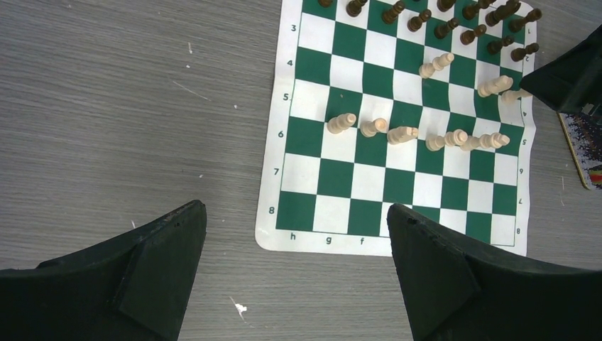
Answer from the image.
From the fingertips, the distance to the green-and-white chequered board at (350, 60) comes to 9.0 in.
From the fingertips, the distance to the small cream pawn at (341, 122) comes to 6.2 in.
